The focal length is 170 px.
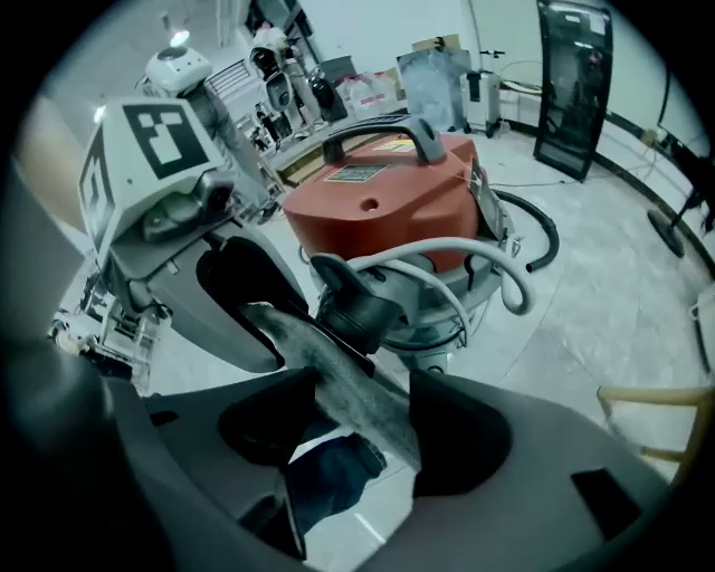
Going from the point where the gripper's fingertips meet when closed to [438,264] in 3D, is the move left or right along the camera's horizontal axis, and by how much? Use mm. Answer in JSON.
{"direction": "right", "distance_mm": 76}

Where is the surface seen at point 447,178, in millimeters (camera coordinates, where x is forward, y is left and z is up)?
(110, -68, 87)

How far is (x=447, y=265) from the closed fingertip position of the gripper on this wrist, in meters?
0.119

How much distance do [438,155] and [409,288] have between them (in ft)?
0.393

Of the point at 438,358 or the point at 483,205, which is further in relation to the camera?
the point at 438,358

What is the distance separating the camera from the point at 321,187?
0.152 metres

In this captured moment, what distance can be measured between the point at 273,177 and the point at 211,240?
6.222ft

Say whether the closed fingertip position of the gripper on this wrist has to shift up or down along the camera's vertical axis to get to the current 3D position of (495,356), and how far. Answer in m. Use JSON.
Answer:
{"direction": "down", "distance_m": 0.134}

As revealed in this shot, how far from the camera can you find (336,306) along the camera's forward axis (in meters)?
0.126

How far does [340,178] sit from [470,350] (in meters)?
0.498

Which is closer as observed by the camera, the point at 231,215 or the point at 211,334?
the point at 211,334

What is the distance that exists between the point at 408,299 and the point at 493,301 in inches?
18.64

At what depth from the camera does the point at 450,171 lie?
0.370 ft

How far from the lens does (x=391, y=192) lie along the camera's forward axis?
113 mm

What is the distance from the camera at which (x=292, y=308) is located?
13.7cm

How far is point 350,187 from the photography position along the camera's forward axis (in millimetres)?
133

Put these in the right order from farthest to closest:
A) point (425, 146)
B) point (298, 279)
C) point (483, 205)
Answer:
point (298, 279)
point (483, 205)
point (425, 146)

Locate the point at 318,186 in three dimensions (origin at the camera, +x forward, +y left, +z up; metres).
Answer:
(0.156, 0.043, 0.106)

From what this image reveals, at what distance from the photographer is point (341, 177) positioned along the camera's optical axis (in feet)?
0.499

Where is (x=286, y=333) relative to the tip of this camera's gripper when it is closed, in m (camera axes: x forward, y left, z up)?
(0.014, 0.050, 0.018)

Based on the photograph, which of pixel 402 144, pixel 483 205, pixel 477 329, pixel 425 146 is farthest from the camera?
pixel 477 329

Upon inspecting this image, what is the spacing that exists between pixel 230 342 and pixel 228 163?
1.371 metres

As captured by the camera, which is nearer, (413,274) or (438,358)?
(413,274)

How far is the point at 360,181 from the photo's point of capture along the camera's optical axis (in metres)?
0.134

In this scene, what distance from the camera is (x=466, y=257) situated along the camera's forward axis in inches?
5.74

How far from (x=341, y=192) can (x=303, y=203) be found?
39 millimetres

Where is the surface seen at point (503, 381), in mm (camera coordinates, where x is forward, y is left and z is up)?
(329, -375, -245)
